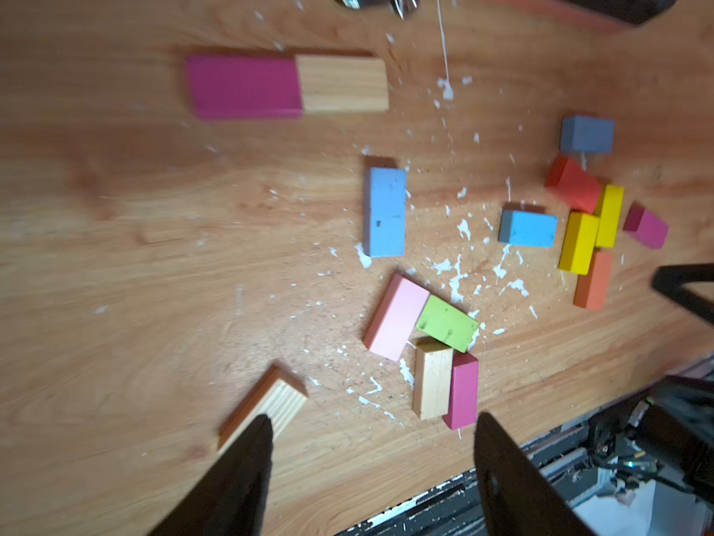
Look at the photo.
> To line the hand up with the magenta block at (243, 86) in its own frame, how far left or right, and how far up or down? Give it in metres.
In the gripper's frame, pointing the fingers straight at the magenta block at (243, 86) calls for a shift of 0.075 m to the left and 0.093 m up.
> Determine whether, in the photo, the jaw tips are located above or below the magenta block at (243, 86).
In the photo, the jaw tips are below the magenta block at (243, 86).
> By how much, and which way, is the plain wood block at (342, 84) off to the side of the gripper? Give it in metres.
To be in line with the plain wood block at (342, 84), the fingertips should slide 0.020 m to the left.
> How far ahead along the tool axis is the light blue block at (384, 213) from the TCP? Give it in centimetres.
The light blue block at (384, 213) lies ahead of the gripper tips, along the gripper axis, by 14.7 cm.
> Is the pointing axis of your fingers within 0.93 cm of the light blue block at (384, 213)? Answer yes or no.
No.
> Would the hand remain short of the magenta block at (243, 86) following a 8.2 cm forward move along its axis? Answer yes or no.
Yes.
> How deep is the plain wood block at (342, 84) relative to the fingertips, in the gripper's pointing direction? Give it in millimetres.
Looking down the gripper's axis, the fingertips are behind the plain wood block at (342, 84) by 159 mm.
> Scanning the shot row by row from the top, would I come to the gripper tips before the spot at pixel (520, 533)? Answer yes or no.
Yes.
